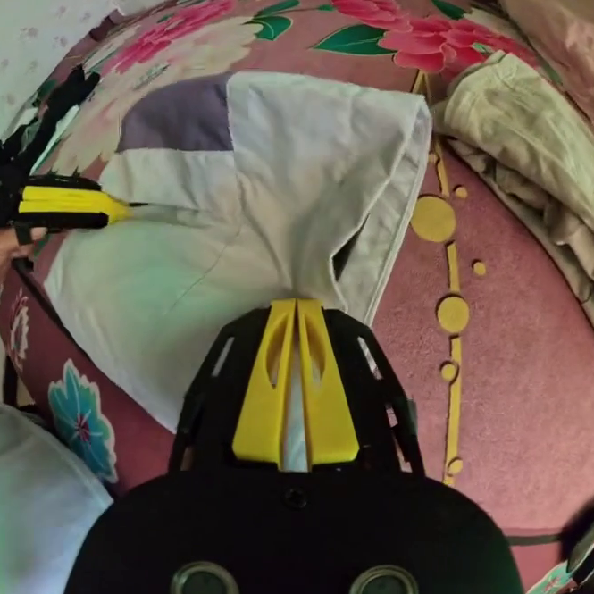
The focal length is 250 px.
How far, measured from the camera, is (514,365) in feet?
0.587

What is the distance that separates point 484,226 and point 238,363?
270 mm

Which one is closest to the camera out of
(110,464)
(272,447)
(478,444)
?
(272,447)

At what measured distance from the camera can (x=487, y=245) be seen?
208 millimetres

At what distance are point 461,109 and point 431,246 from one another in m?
0.164

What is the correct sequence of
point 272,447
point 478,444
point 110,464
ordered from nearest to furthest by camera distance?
point 272,447 < point 478,444 < point 110,464

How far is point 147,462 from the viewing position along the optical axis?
22.0 cm

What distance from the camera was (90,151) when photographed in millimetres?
369

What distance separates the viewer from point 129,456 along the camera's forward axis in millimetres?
224

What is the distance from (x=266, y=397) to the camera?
7.2 centimetres

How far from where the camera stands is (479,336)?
193 mm

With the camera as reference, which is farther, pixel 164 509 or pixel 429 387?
pixel 429 387

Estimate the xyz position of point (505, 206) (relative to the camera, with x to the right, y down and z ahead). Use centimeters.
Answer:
(23.2, -10.3, 21.2)

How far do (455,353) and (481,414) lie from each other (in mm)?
66

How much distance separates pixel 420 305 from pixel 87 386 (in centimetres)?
40.4

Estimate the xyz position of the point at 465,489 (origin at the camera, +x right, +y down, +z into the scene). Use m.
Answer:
(0.165, 0.184, 0.163)

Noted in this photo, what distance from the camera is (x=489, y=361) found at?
7.31 inches

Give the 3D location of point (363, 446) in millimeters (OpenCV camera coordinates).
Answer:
(18, 40, 59)

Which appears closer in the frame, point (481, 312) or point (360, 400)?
point (360, 400)

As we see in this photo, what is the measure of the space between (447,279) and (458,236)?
4.9cm

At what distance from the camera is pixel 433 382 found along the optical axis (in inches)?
7.63

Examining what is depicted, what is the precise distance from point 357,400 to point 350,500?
3.2cm

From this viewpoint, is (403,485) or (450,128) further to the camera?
(450,128)
